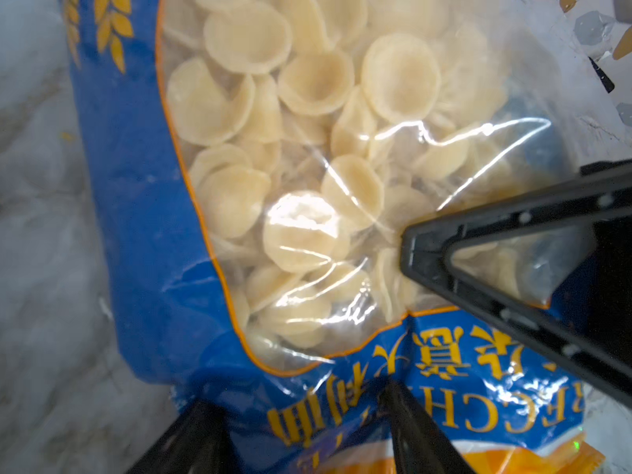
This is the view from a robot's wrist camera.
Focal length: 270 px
### Estimate, in the real 3D scene, the distance from point <59, 66> to point <46, 149>. Report lengths in millimeters.
34

### Does point <160, 120> appear closer to the camera than point <486, 356> in this picture? (Y/N)
Y

### I'd like the distance from the camera to point <339, 102>. Report lengths in millimeters.
75

### Estimate depth: point <446, 123>. Report lengths in millimeters.
82

### Which has the larger depth value, point <59, 66> or point <214, 397>?
point <59, 66>

### Is point <46, 149> less than 50 millimetres out from the lens? (Y/N)
N

